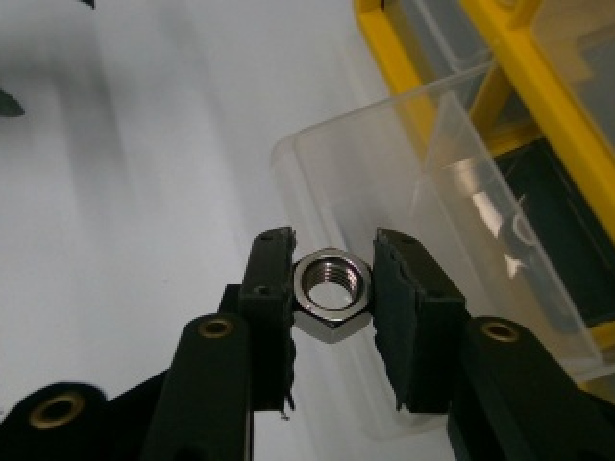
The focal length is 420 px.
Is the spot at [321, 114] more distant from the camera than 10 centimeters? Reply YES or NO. YES
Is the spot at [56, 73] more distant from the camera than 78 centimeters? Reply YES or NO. NO
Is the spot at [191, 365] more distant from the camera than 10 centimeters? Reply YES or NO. NO
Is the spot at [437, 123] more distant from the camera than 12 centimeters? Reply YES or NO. YES
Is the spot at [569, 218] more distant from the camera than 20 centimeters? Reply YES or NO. YES
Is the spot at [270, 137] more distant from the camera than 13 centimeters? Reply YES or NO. YES
